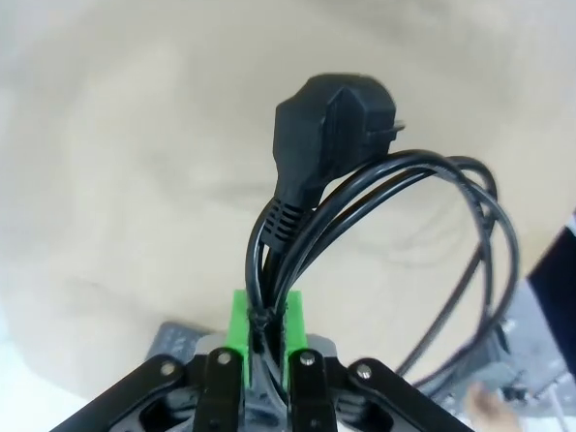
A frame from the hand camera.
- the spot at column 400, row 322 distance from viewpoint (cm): 32.9
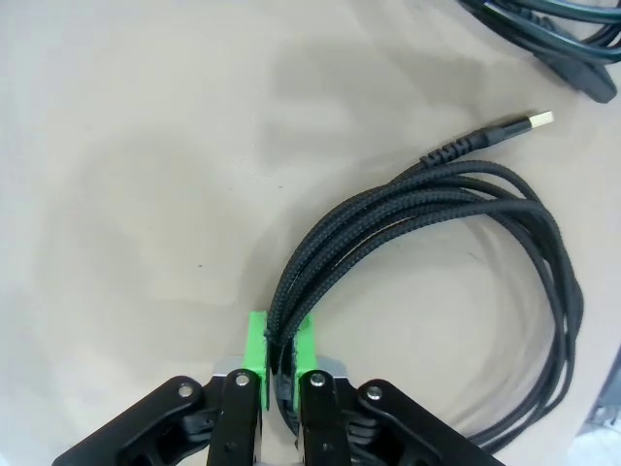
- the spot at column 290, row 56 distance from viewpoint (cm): 13.0
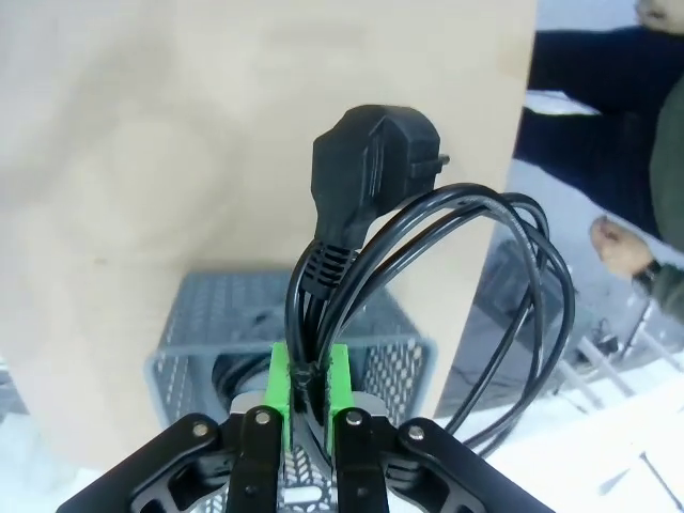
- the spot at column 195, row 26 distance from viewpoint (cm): 27.3
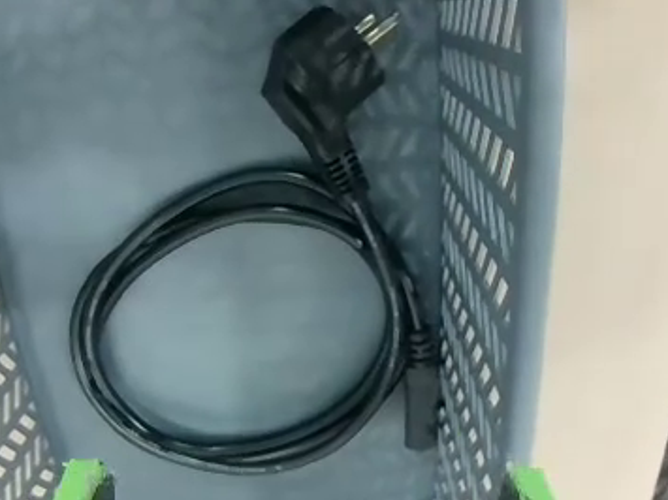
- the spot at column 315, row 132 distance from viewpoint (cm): 26.0
